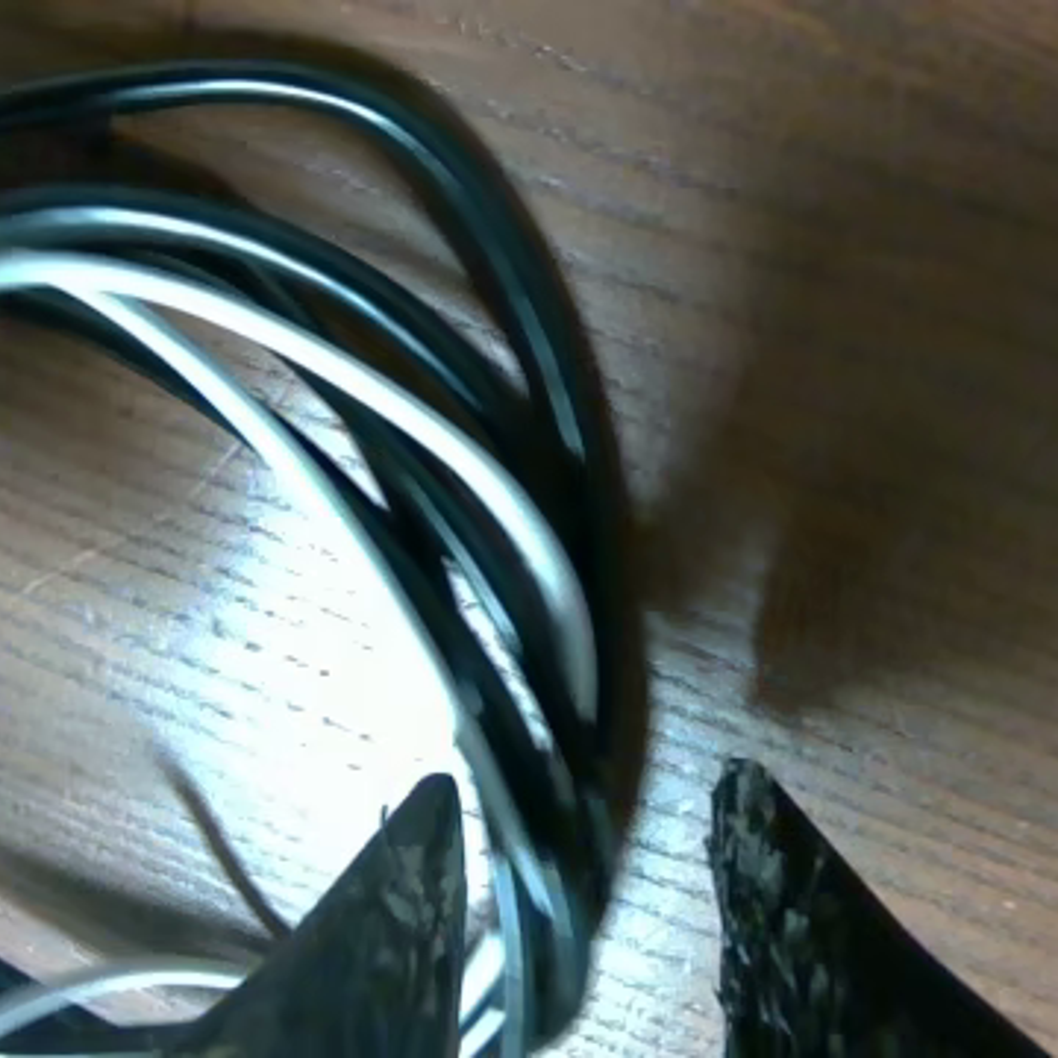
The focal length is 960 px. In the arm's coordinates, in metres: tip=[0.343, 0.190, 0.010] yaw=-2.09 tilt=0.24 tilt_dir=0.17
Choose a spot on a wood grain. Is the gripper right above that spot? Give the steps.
Wood grain: pixel (1041, 268)
Going straight down, the gripper lands at: (585, 803)
Offset right in the picture ≈ 0.042 m
Offset up in the picture ≈ 0.059 m
Picture right, in the arm's axes = (cos(yaw), sin(yaw)) = (cos(-2.09), sin(-2.09)) = (-0.496, -0.868)
Picture up, in the arm's axes = (-sin(yaw), cos(yaw)) = (0.868, -0.496)
Move = offset right * picture right + offset up * picture up = 0.042 * (-0.496, -0.868) + 0.059 * (0.868, -0.496) = (0.030, -0.066) m
New position = tip + move = (0.343, 0.190) + (0.030, -0.066) = (0.373, 0.124) m
Length of the move = sqrt(0.030^2 + (-0.066)^2) = 0.072 m
Lined up (within 0.02 m)? 0.072 >= 0.02, so no
